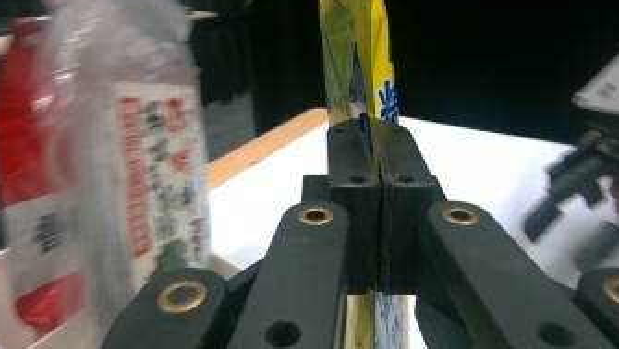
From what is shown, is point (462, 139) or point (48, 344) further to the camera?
point (462, 139)

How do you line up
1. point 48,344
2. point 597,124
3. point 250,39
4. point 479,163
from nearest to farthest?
point 48,344, point 597,124, point 479,163, point 250,39

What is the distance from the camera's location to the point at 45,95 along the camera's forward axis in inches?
9.68

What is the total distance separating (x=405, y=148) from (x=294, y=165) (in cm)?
48.0

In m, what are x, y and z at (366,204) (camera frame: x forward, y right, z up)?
(0.083, 0.012, -0.006)

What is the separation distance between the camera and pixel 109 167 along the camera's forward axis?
18.9 centimetres

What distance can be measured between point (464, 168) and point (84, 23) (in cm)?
47.5

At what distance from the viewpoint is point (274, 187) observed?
524 millimetres

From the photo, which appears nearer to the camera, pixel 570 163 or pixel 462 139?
pixel 570 163

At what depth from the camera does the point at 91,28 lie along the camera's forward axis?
0.177 metres

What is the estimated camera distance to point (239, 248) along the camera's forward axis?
0.416 meters

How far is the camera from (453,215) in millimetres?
77

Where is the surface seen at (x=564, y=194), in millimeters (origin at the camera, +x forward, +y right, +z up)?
(329, 220, -18)

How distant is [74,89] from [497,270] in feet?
0.576

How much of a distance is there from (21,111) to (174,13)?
101 mm

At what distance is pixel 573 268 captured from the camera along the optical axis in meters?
0.352

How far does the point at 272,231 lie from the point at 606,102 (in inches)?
12.88

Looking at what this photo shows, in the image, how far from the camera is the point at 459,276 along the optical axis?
2.45 inches

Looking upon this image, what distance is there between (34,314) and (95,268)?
106 millimetres

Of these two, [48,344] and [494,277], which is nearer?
[494,277]

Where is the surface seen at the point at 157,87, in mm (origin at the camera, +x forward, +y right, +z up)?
(219, -80, 46)

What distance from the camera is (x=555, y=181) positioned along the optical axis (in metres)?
0.338

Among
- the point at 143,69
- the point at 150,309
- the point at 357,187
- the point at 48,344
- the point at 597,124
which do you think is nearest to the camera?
the point at 150,309
